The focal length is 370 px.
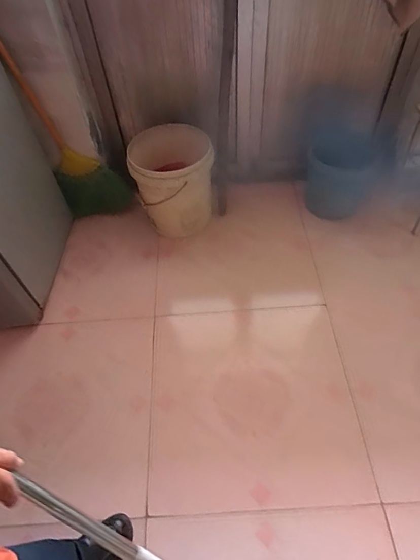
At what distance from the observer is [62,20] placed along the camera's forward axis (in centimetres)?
111.3

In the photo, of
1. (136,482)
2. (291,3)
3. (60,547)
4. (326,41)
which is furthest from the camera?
(326,41)

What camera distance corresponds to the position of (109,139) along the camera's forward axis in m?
1.430

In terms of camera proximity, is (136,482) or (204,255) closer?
(136,482)

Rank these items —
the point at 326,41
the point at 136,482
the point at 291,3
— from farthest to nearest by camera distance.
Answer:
1. the point at 326,41
2. the point at 291,3
3. the point at 136,482

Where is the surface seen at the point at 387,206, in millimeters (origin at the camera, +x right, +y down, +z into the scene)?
(719, -297, 1508)

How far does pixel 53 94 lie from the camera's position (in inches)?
48.98

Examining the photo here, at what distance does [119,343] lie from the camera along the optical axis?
1.252 m

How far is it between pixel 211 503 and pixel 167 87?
1.335 metres

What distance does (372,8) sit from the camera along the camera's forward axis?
1.178 metres

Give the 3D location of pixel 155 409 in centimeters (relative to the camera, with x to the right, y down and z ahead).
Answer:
(-16.6, 39.7, 114.0)

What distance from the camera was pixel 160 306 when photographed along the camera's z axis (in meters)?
1.302

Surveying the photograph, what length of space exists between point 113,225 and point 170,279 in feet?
1.211

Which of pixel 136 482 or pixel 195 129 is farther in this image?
pixel 195 129

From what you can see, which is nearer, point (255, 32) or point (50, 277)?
point (255, 32)

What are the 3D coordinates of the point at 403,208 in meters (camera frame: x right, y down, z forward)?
(0.773, -0.287, 1.486)

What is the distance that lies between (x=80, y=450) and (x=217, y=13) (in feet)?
4.508

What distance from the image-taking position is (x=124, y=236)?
4.937 ft

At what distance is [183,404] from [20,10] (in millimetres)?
1228

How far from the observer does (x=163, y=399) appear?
1.155 metres

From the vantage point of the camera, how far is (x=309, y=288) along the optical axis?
1.312 meters

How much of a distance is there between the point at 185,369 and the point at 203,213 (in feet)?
1.929

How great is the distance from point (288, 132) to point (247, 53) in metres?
0.354
